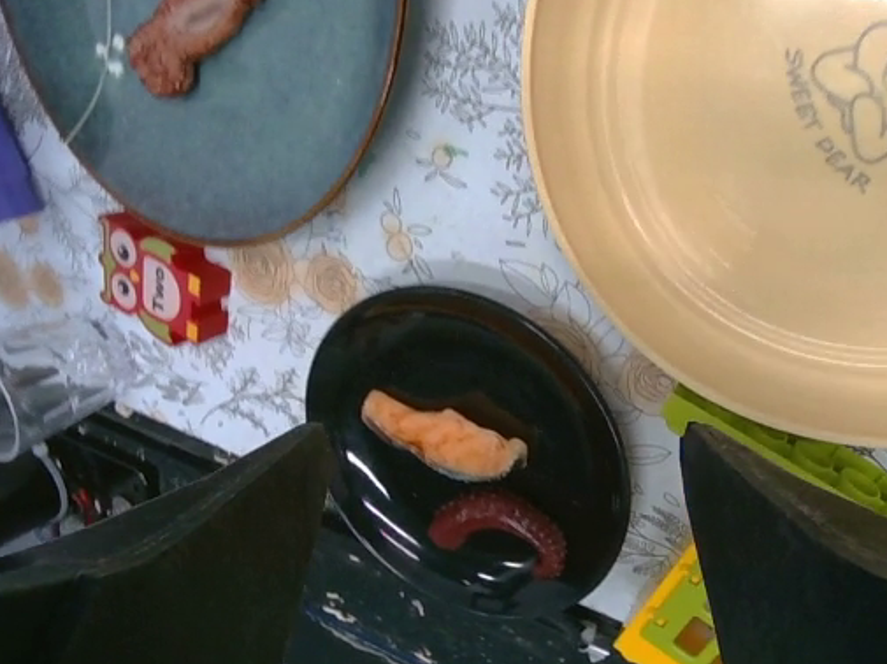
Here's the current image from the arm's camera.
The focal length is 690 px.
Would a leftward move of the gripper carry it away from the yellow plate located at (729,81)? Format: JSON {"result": true}
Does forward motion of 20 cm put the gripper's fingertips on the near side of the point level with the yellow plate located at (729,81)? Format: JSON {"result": false}
